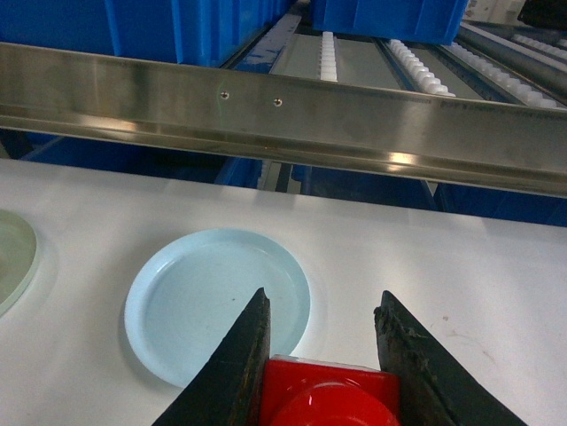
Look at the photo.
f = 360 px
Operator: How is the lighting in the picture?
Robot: The scene is brightly and fairly evenly lit, with some shiny reflections on the metal rail.
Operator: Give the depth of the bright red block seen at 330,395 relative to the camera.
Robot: From where the picture was taken, the bright red block seen at 330,395 is about 2.7 inches away.
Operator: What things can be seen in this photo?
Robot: A light blue plate, part of a pale green round item, a red object between black gripper fingers, a white surface, metal rails, rows of white rollers and blue panels or bins.
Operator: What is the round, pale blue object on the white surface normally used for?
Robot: Serving or holding food
